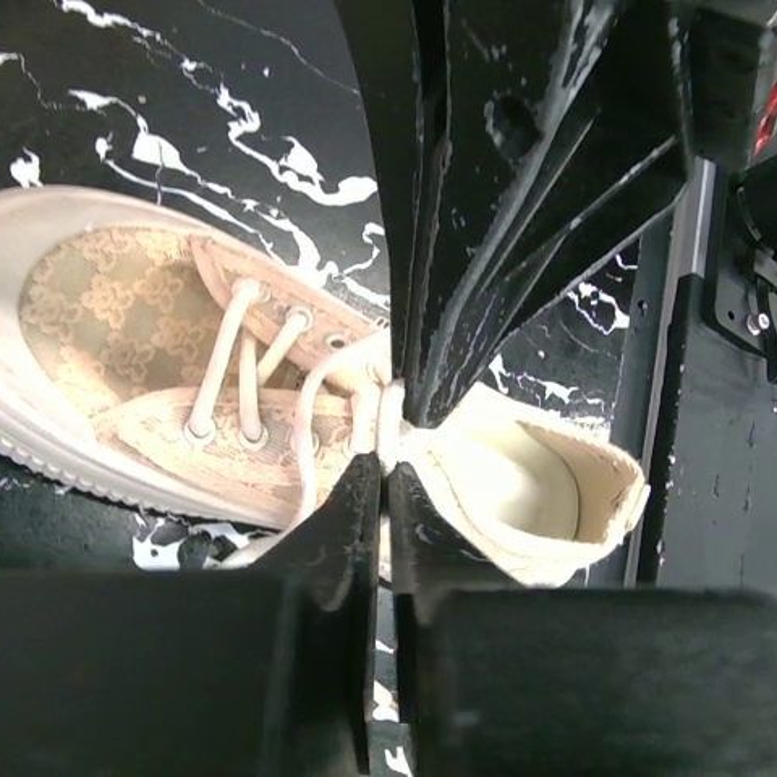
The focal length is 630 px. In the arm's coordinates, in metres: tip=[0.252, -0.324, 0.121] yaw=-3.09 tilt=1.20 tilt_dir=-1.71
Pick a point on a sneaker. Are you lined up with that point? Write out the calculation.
Sneaker: pixel (133, 355)
Where the gripper would land if lowered straight down: (268, 516)
Error right in the image ≈ -0.056 m
Error up in the image ≈ 0.043 m
Image right, in the arm's axes = (cos(yaw), sin(yaw)) = (cos(-3.09), sin(-3.09)) = (-0.999, -0.052)
Image up, in the arm's axes = (-sin(yaw), cos(yaw)) = (0.052, -0.999)
Move = error right * image right + error up * image up = -0.056 * (-0.999, -0.052) + 0.043 * (0.052, -0.999) = (0.058, -0.040) m
New position = tip + move = (0.252, -0.324) + (0.058, -0.040) = (0.310, -0.364) m
Length of the move = sqrt(0.058^2 + (-0.040)^2) = 0.070 m
Lined up (within 0.02 m)? 0.070 >= 0.02, so no
